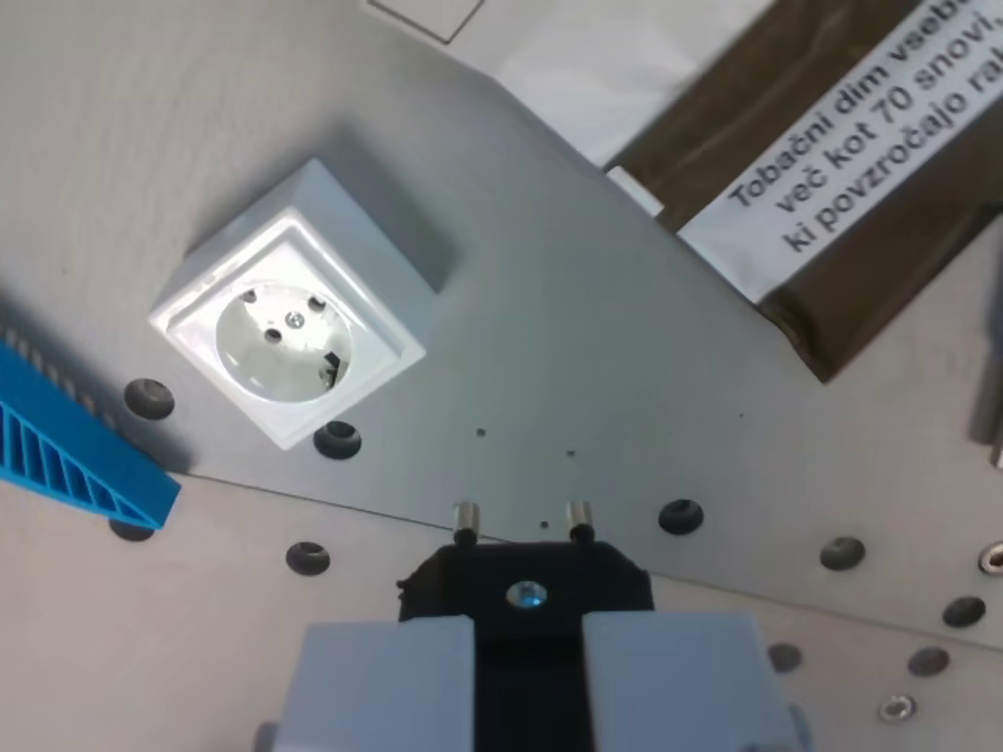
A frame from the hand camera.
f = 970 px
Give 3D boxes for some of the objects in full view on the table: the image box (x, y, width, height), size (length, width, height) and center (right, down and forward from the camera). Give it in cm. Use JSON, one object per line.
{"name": "white power socket", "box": [150, 160, 286, 290], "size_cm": [6.1, 5.9, 5.1], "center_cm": [-6.3, -2.5, 30.8]}

